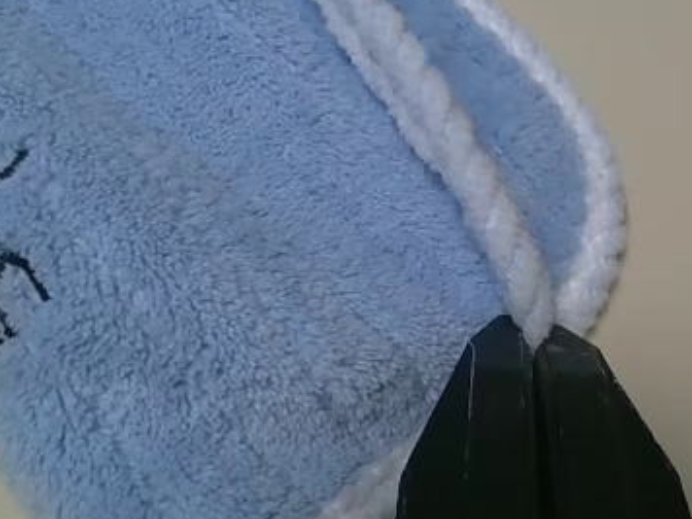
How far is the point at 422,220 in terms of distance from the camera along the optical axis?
135 millimetres

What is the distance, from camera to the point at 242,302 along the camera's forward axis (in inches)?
5.11

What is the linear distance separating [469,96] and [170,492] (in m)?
0.086

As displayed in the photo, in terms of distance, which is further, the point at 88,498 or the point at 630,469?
the point at 88,498

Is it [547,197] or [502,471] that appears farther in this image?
[547,197]

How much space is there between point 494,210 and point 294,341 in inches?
1.58

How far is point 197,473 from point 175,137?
0.059 meters

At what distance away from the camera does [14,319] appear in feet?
0.424

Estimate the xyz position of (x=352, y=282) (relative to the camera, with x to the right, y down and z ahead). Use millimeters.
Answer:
(2, 4, 131)

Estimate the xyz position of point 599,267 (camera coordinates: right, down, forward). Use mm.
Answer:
(43, 1, 127)

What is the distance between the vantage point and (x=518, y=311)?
12.3 cm

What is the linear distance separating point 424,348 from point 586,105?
0.055 meters

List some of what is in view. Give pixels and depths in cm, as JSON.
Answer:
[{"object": "doubled corner edging", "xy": [582, 255], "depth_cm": 12.8}]

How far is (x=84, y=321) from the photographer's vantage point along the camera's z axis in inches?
5.06

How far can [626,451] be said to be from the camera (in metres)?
0.088

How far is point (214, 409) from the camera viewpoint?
0.407 feet

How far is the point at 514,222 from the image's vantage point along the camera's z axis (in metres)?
0.128

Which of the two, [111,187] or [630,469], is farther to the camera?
[111,187]
